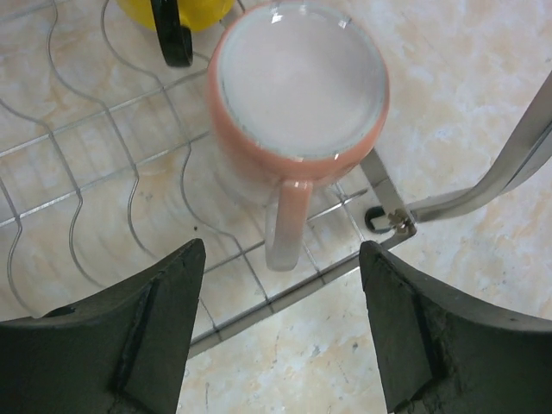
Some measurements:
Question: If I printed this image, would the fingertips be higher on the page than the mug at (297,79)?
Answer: No.

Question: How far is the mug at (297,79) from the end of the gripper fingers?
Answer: My estimate: 73 mm.

